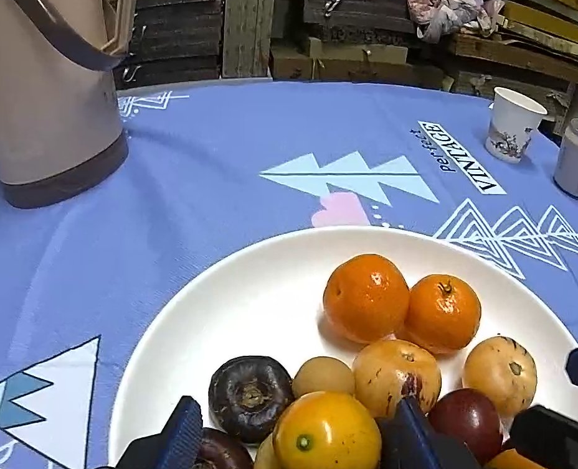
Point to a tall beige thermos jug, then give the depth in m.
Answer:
(40, 50), 0.251 m

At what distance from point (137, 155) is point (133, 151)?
0.013 metres

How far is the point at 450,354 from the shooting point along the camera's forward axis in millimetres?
204

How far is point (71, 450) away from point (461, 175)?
0.429 metres

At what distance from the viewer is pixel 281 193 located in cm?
34.1

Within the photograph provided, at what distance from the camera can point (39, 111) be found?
0.286m

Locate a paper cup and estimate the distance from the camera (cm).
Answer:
(514, 124), 40.4 cm

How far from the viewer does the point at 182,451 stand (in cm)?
8.6

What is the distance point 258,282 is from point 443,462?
0.164 m

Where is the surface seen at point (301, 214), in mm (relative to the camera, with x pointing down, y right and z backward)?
(-17, 10, -317)

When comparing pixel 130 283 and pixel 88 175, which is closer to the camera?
pixel 130 283

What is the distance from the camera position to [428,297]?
0.193 metres

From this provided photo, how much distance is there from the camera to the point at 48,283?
253 mm

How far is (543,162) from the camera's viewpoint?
455 millimetres

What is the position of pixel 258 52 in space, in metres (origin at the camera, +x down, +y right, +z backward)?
(-0.648, -0.109, -1.242)

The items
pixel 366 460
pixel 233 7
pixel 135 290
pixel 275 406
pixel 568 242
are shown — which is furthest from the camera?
pixel 233 7

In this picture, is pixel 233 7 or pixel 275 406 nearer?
pixel 275 406

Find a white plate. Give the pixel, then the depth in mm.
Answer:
[236, 293], 216 mm

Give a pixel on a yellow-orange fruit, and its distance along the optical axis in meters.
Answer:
[327,442], 0.108 meters

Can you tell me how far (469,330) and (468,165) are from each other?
28.4cm

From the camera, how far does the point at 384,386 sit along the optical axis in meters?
0.151
